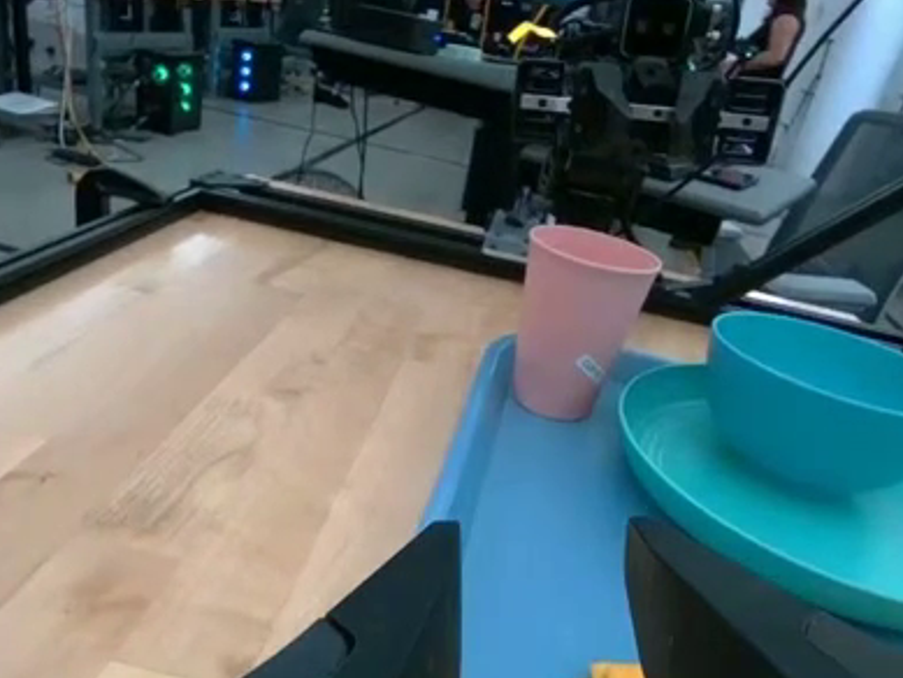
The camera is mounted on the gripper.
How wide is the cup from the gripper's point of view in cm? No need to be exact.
~6 centimetres.

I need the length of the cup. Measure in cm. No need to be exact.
~12 centimetres.

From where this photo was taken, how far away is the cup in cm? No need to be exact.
~43 centimetres.

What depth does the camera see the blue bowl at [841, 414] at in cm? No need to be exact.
~38 centimetres.

